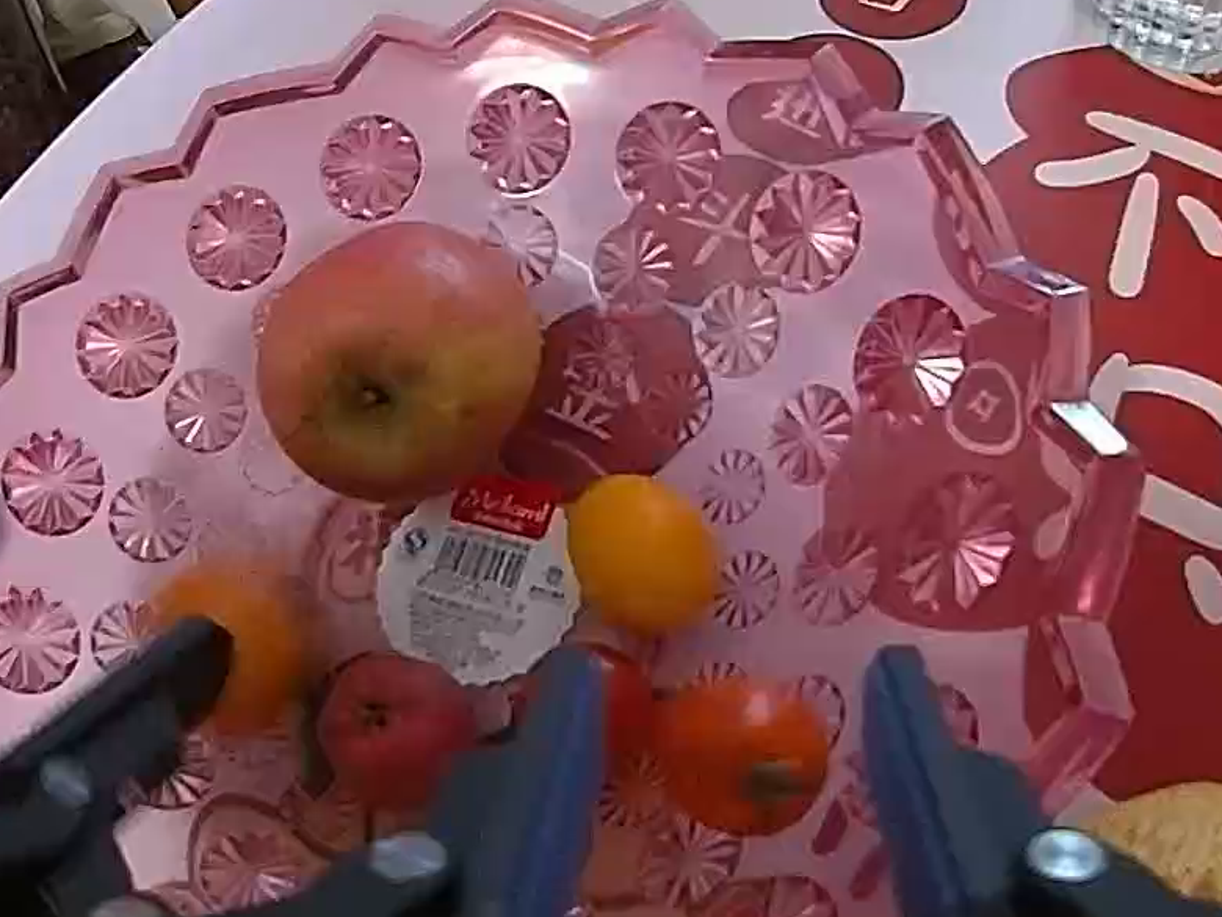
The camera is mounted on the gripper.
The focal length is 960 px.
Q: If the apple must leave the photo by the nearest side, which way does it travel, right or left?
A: Left.
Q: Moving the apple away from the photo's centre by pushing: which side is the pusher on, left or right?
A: Right.
